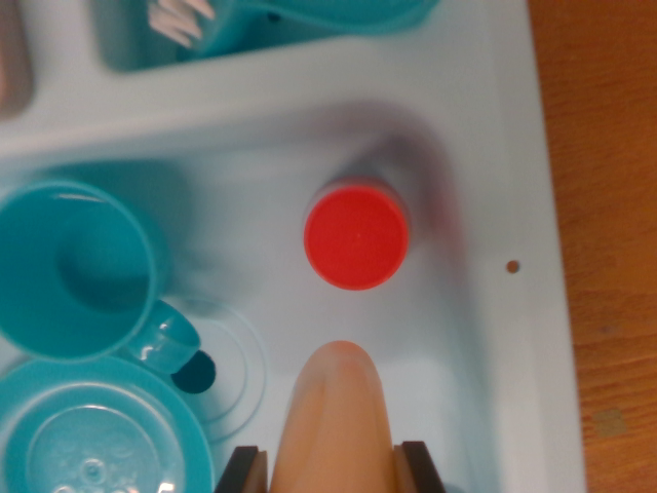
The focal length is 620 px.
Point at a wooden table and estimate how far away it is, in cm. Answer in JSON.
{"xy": [606, 153], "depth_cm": 26.8}
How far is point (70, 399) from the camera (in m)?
0.24
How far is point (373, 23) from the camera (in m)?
0.17
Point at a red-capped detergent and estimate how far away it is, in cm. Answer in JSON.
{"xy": [355, 238], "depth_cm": 18.2}
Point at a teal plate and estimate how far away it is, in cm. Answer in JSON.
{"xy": [97, 435], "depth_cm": 24.5}
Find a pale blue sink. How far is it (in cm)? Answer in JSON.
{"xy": [257, 164], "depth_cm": 23.3}
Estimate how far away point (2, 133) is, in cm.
17.2
